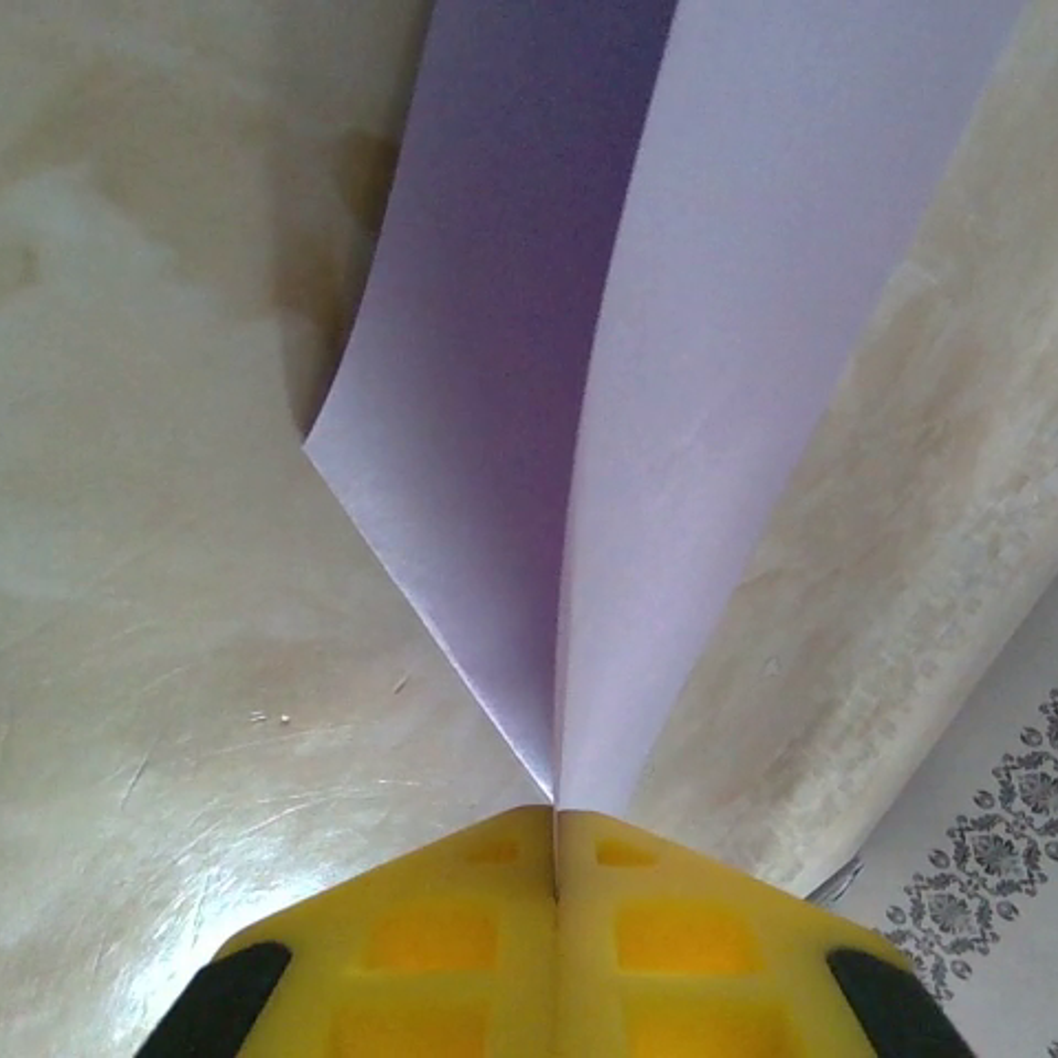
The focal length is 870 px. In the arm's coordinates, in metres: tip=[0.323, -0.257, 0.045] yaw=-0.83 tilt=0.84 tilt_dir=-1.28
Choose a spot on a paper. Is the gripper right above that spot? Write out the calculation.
Paper: pixel (655, 208)
Spot straight below the gripper: (388, 689)
Gap right in the image ≈ 0.040 m
Gap up in the image ≈ 0.051 m
Image right, in the arm's axes = (cos(yaw), sin(yaw)) = (cos(-0.83), sin(-0.83)) = (0.675, -0.738)
Image up, in the arm's axes = (-sin(yaw), cos(yaw)) = (0.738, 0.675)
Move = gap right × image right + gap up × image up = 0.040 × (0.675, -0.738) + 0.051 × (0.738, 0.675) = (0.065, 0.005) m
Target = tip + move = (0.323, -0.257) + (0.065, 0.005) = (0.388, -0.252) m
Length of the move = √(0.065² + 0.005²) = 0.065 m
Lined up (within 0.02 m)? 0.065 ≥ 0.02, so no
